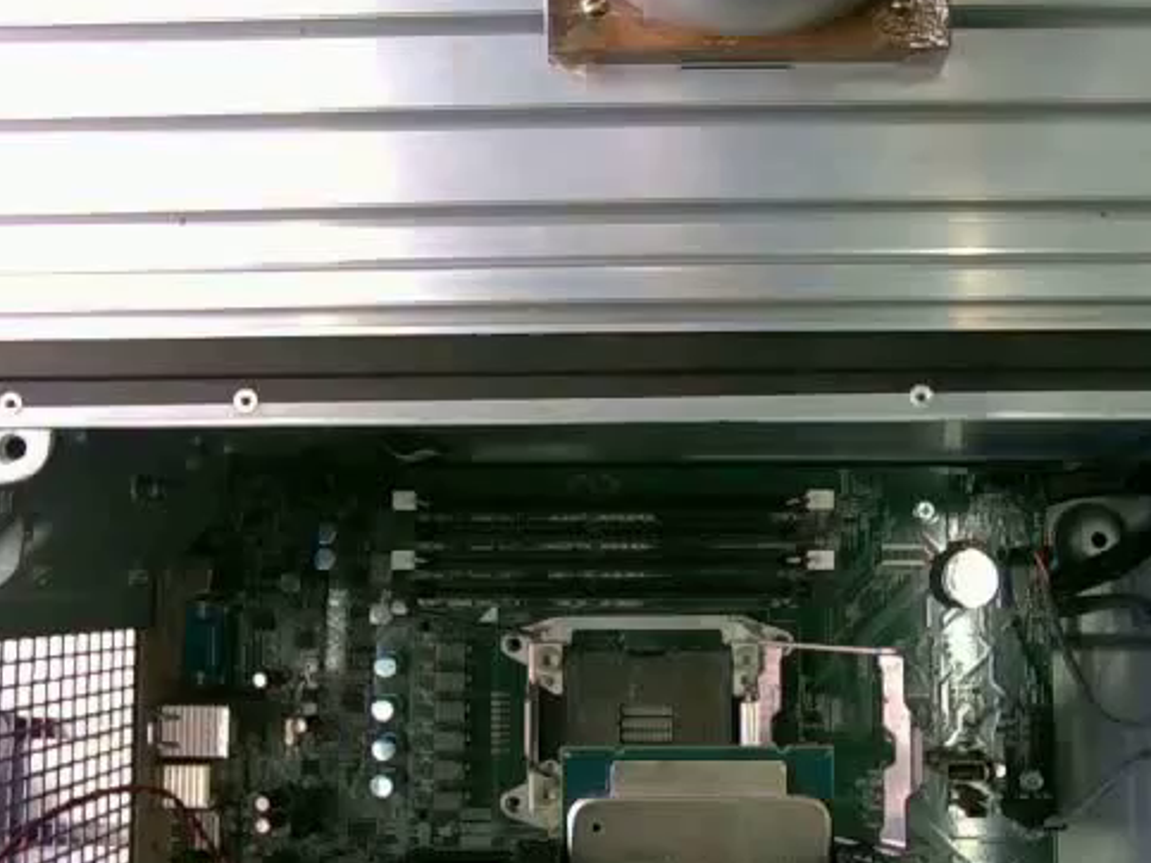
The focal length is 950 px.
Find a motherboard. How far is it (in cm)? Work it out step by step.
Position in the image: (413, 630)
Edge pixels: (163, 716), (1049, 716)
Size in the image = 1049 − 163 = 886 px
True size ≈ 30.2 cm
Depth = focal length × true size / size in the image = 950 × 30.2 / 886 = 32.4 cm
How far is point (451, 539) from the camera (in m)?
0.338
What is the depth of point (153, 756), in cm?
30.8
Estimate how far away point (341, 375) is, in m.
0.193
